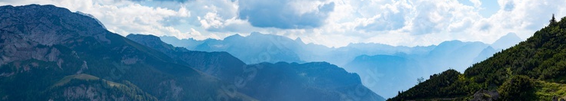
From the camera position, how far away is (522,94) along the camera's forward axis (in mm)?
64332

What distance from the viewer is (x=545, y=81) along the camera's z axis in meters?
68.6

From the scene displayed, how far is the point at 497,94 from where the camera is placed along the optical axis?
212 ft

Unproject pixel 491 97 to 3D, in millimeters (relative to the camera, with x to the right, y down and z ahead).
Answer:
(45630, 9019, 64375)

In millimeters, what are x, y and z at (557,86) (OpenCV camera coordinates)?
(58722, 7015, 63564)

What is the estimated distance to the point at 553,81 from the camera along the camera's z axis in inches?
2658

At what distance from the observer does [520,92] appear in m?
65.2

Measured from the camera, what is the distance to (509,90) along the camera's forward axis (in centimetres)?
6492

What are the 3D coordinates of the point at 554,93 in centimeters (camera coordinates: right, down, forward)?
(5549, 796, 6074)

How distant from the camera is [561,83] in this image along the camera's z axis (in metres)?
64.8

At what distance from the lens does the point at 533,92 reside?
64.4 meters

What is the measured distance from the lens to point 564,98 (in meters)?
56.1
